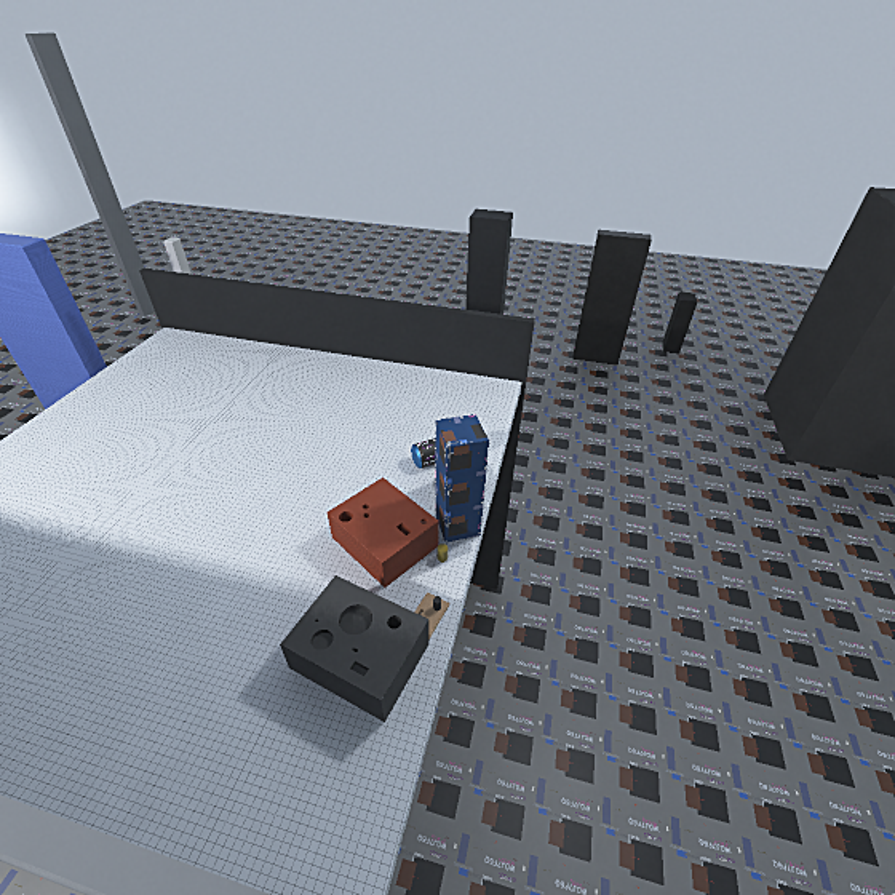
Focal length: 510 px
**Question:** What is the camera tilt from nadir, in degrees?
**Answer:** 49 degrees.

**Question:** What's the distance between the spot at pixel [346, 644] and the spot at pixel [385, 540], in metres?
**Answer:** 0.184 metres.

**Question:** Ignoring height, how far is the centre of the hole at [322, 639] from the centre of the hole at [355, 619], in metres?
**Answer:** 0.053 metres.

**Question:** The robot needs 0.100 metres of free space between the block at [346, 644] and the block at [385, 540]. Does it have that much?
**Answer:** No.

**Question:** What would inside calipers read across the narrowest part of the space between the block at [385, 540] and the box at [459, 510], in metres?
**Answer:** 0.013 metres.

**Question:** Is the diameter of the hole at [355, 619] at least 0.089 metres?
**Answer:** No.

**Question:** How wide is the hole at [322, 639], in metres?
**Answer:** 0.030 metres.

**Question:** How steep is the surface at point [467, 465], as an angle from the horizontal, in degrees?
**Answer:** 90 degrees.

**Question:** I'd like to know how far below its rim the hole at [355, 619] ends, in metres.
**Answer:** 0.012 metres.

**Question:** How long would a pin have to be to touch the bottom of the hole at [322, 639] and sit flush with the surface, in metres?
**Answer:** 0.009 metres.

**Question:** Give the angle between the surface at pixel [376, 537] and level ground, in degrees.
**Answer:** 0 degrees.

